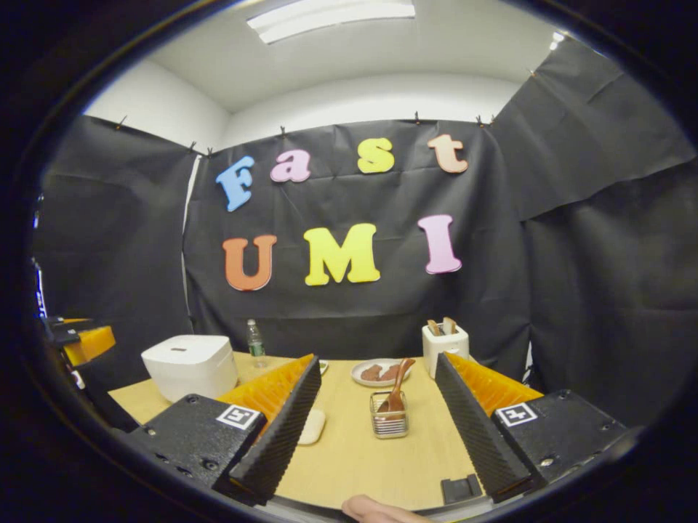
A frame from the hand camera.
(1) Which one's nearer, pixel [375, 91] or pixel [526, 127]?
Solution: Pixel [526, 127].
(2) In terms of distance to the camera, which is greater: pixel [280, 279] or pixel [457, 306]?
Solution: Pixel [280, 279].
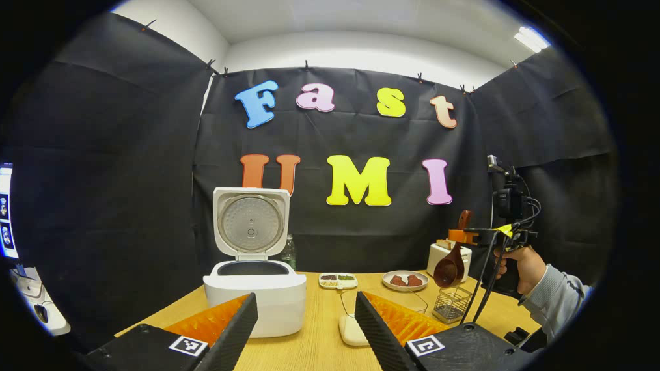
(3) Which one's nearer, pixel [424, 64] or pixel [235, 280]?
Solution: Pixel [235, 280].
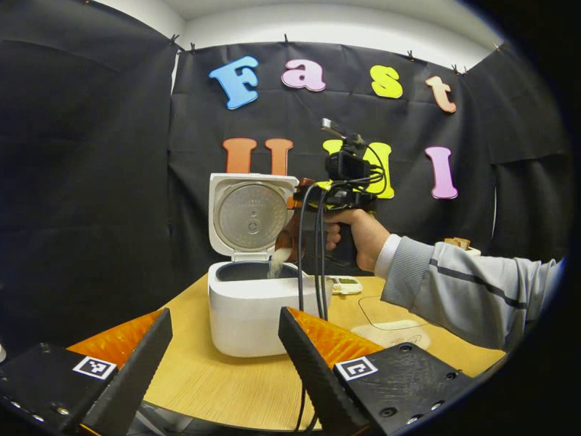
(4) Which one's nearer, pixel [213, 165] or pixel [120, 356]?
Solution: Pixel [120, 356].
